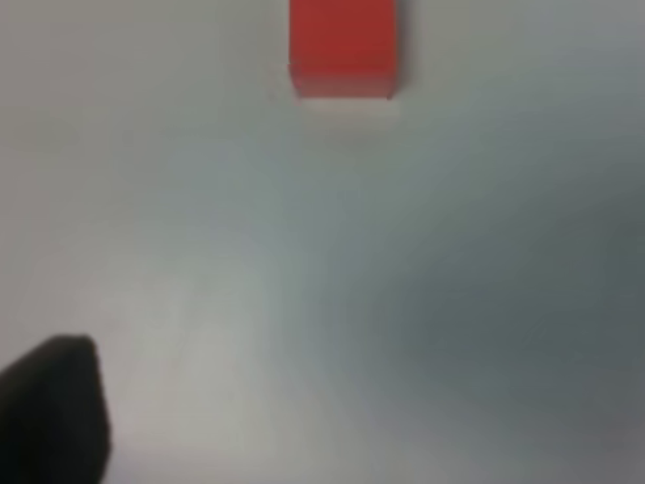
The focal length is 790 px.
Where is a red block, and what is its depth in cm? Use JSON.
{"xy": [342, 33], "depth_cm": 27.0}
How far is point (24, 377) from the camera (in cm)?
10.2
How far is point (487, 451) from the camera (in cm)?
28.8
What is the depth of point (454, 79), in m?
0.308
